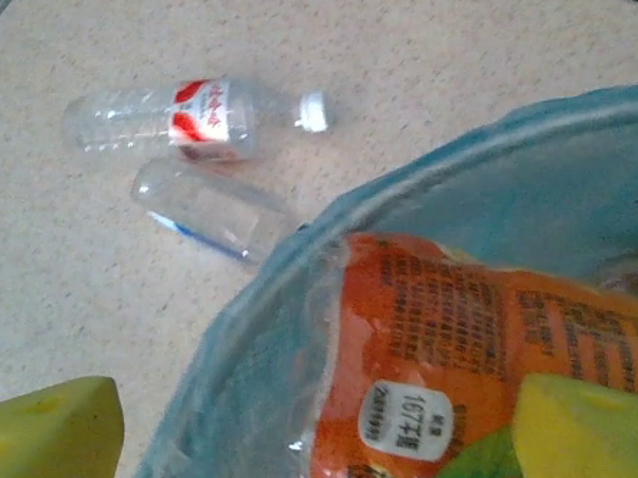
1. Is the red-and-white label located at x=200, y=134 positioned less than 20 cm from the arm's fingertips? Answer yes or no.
No.
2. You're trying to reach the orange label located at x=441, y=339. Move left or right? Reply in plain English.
To bring the tool in line with the orange label located at x=441, y=339, nudge it right.
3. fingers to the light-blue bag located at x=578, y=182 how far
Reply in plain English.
The gap between the jaw tips and the light-blue bag located at x=578, y=182 is about 100 mm.
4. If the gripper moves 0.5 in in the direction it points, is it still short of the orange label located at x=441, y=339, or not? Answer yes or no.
Yes.
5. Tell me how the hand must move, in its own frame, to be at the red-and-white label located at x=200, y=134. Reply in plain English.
In the tool frame, the offset from the fingertips to the red-and-white label located at x=200, y=134 is 88 mm left, 80 mm down and 344 mm forward.
